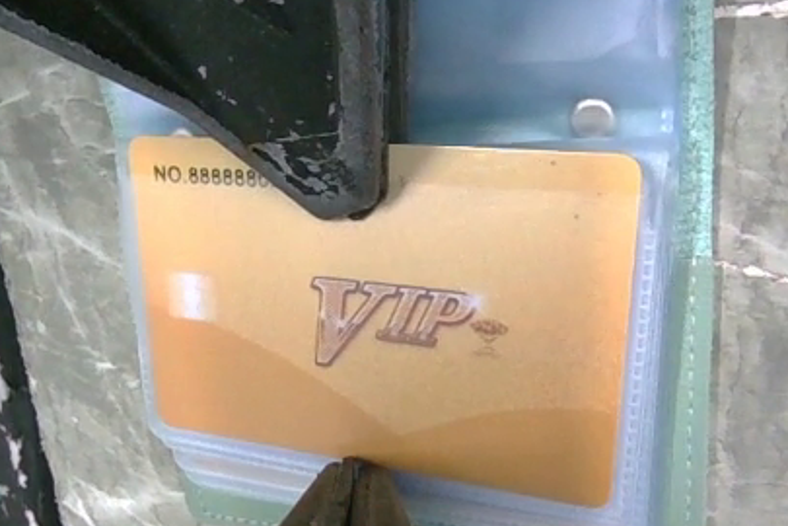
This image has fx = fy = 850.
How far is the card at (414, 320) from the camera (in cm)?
14.8
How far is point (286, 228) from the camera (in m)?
0.14
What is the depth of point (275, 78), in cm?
10.6
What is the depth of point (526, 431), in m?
0.14
